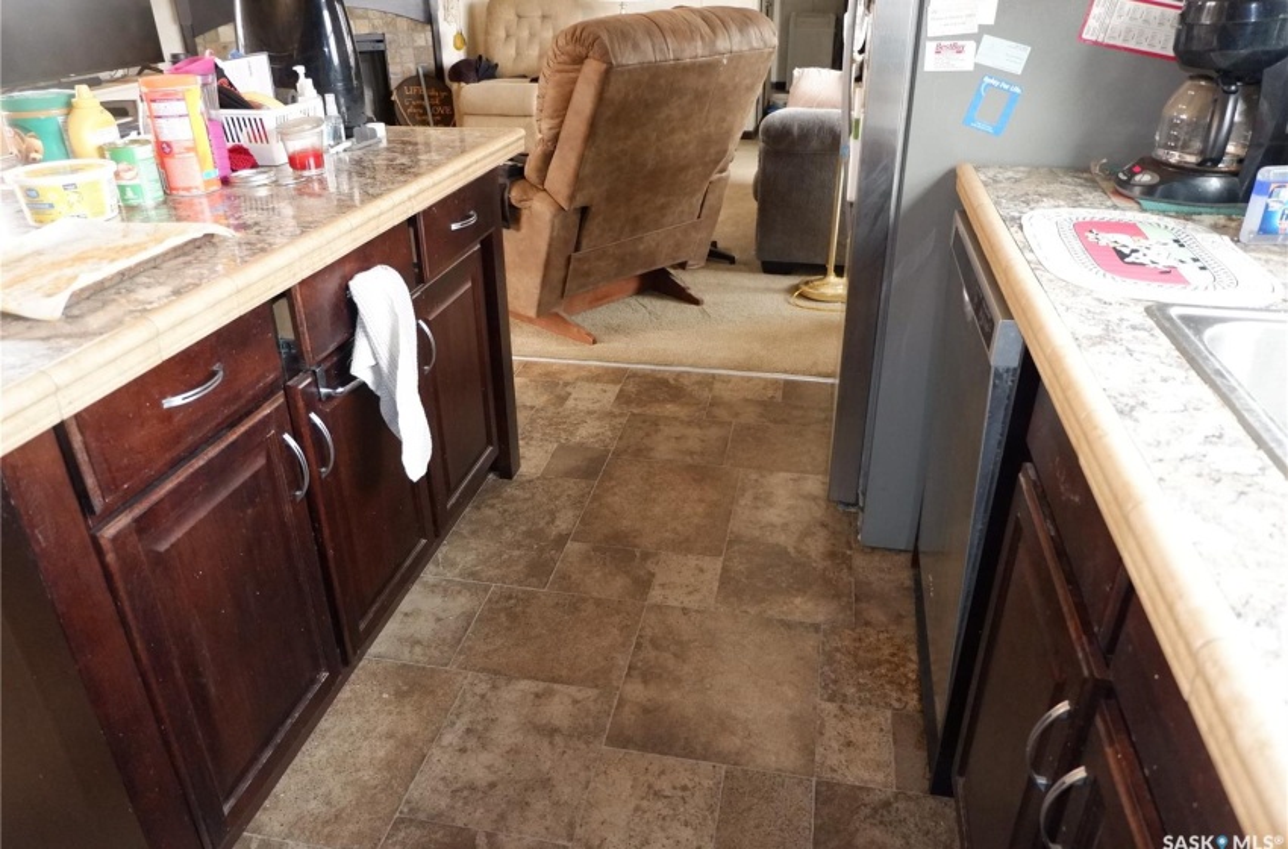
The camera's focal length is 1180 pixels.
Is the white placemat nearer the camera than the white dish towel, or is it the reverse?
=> white placemat
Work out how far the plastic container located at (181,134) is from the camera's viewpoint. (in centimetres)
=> 181
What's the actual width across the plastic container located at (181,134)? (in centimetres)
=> 8
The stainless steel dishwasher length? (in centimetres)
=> 84
